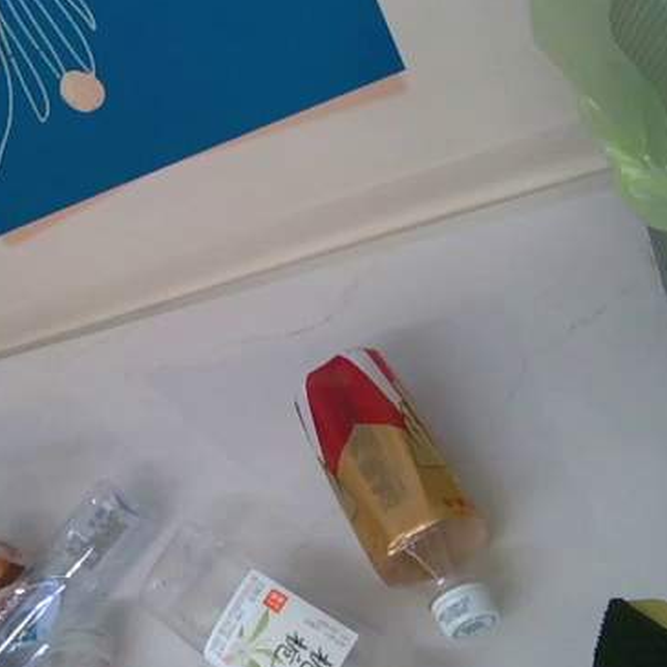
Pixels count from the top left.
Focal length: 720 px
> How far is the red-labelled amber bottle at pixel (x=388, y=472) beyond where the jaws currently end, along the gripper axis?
Something like 263 mm.
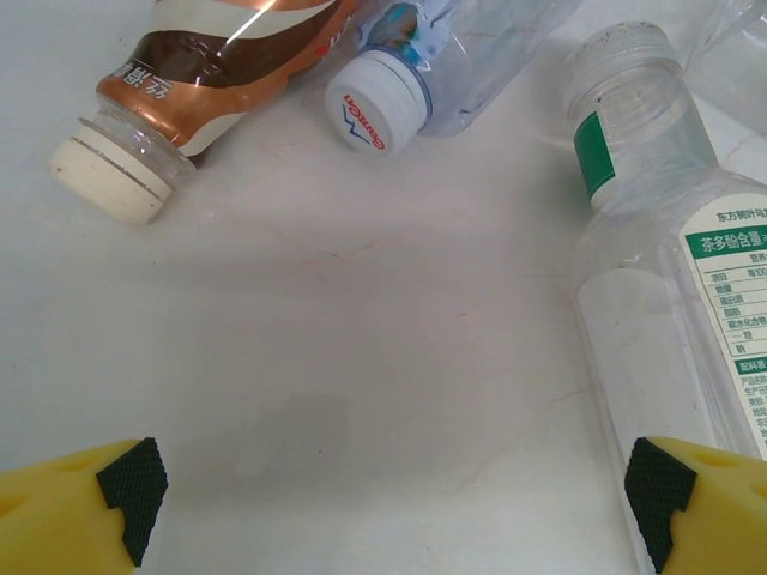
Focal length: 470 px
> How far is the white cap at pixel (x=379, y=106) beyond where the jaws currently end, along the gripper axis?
Something like 86 mm.
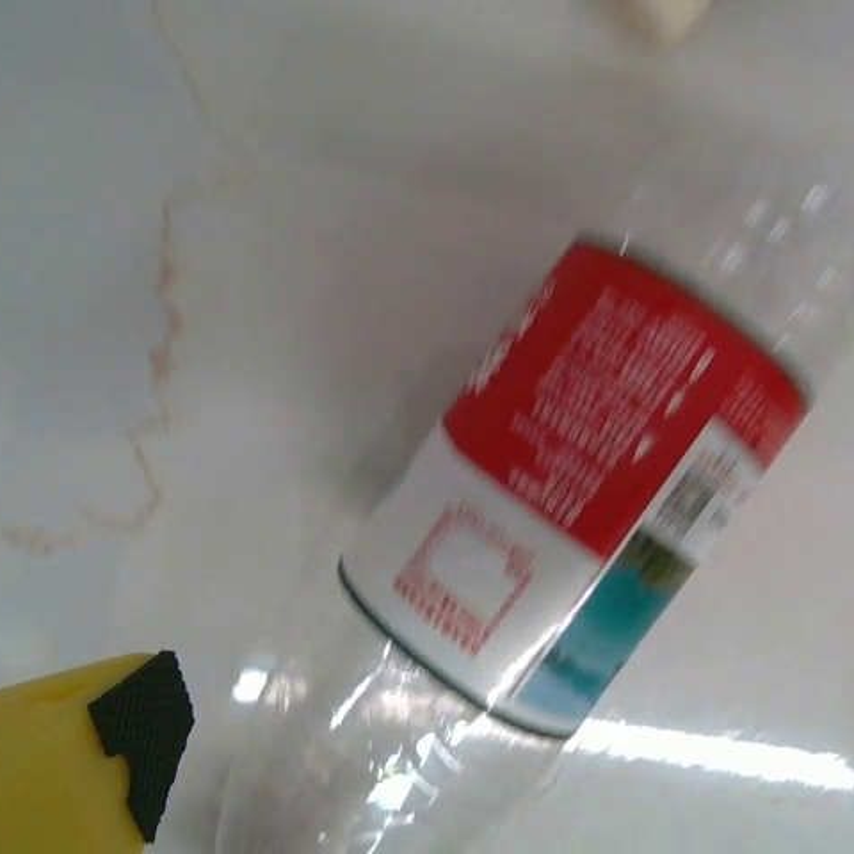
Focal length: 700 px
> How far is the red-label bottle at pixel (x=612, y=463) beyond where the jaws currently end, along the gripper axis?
Something like 45 mm.
